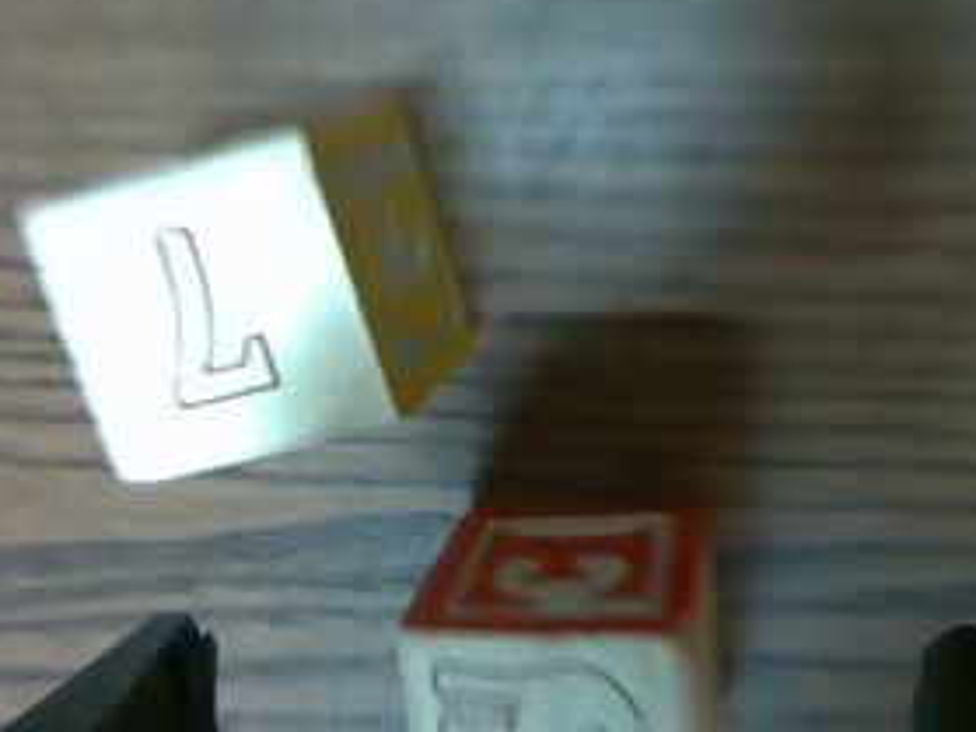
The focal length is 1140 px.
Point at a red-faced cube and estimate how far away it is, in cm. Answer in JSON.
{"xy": [561, 607], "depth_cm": 11.5}
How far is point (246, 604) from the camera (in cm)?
14.9
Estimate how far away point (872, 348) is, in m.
0.129
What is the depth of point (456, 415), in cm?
13.8
